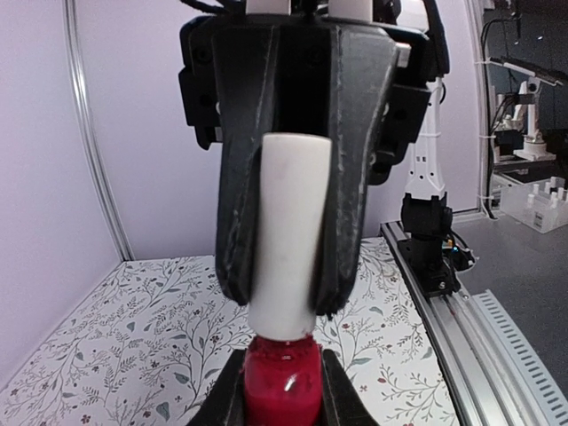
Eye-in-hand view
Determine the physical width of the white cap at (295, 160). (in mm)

About 13 millimeters, judging by the image.

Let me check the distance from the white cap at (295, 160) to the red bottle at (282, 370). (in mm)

The distance is about 47 millimeters.

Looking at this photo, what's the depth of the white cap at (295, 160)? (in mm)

Somewhere near 58 millimeters.

